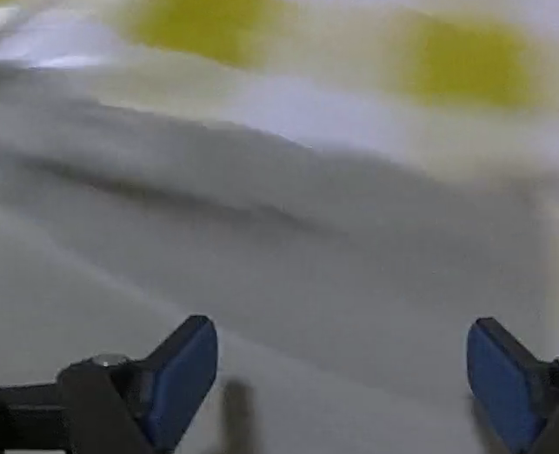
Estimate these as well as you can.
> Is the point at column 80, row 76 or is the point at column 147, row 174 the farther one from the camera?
point at column 80, row 76
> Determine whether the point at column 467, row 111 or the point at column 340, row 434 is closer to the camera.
point at column 340, row 434
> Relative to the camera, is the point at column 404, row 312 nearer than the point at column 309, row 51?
yep
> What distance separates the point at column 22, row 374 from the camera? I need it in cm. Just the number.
17.3
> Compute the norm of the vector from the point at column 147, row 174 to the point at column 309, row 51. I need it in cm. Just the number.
9.4
